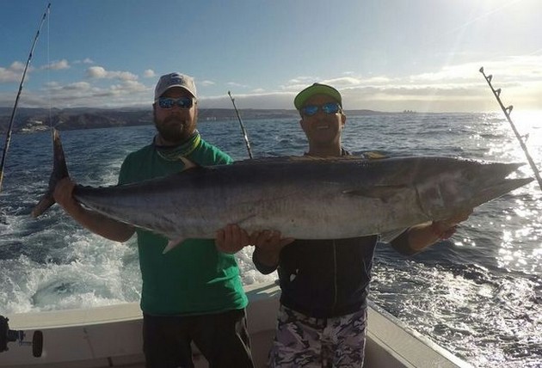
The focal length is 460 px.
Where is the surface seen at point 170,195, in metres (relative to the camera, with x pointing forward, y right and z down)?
(2.66, -0.57, 0.07)

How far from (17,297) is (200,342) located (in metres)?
4.60

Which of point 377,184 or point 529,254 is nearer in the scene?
point 377,184

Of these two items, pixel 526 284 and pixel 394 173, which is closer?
pixel 394 173

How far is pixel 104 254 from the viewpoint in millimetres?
7996

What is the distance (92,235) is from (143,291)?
21.3ft

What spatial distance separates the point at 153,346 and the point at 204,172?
1.16 m

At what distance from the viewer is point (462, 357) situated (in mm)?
4961

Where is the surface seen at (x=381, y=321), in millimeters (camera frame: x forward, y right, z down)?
(3469, 826, 1025)

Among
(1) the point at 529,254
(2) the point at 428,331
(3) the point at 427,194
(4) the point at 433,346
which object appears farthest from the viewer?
(1) the point at 529,254

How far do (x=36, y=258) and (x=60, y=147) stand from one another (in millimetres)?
5784

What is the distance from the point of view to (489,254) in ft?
26.7

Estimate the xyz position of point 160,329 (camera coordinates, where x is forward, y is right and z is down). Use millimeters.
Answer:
(2844, -677, 893)

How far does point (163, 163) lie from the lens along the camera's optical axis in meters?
3.06

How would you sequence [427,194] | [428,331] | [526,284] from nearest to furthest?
1. [427,194]
2. [428,331]
3. [526,284]

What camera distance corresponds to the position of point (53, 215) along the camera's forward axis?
1004 centimetres

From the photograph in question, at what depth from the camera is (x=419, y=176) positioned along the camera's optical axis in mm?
2387

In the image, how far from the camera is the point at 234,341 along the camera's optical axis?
2.88 m

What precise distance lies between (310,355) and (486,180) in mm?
1386

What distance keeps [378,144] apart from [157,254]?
22019 millimetres

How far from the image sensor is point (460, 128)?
39.3m

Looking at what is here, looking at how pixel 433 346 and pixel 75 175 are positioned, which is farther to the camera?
pixel 75 175

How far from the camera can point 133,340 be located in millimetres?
3393
